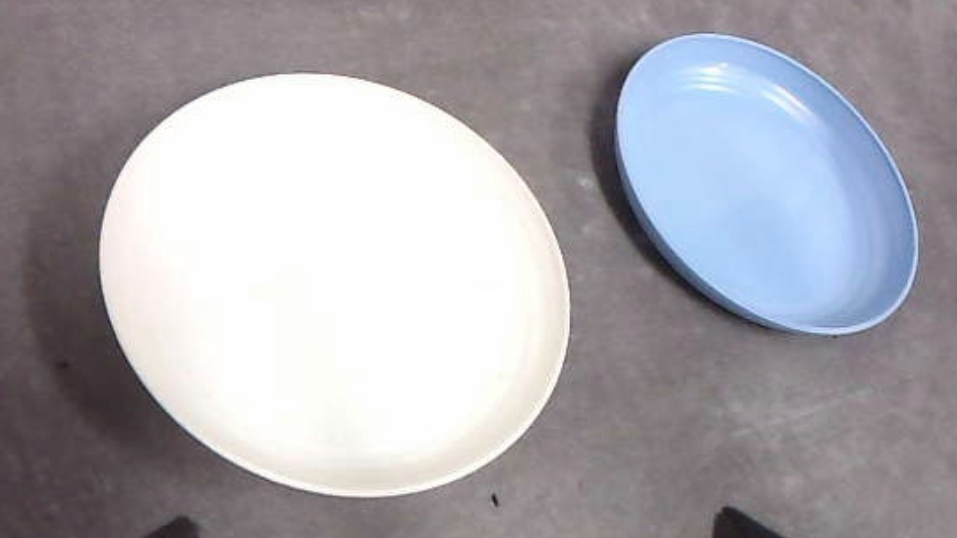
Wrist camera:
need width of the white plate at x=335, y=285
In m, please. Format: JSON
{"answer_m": 0.202}
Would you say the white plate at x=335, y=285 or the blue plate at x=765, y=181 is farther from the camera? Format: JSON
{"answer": "blue plate"}
